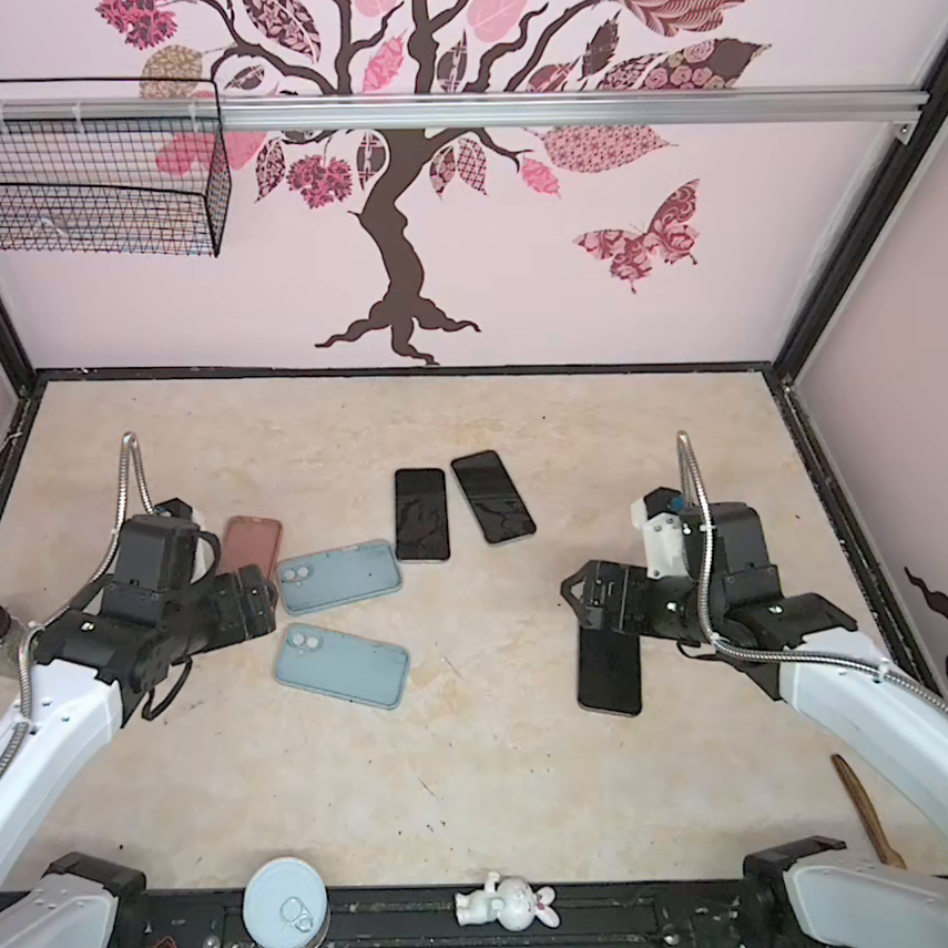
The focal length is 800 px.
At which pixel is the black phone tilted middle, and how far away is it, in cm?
(489, 489), 108.3 cm
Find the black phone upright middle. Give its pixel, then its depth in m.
(419, 495), 1.092 m
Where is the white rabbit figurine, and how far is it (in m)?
(509, 903), 0.746 m
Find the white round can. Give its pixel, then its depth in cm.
(286, 911), 72.1 cm
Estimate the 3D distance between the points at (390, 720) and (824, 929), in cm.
43.2
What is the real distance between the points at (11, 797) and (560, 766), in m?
0.586
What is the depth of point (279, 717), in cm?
90.0
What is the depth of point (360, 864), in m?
0.803
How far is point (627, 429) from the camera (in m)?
1.170
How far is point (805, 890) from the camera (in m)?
0.631
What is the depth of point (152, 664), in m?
0.606
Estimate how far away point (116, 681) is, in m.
0.557
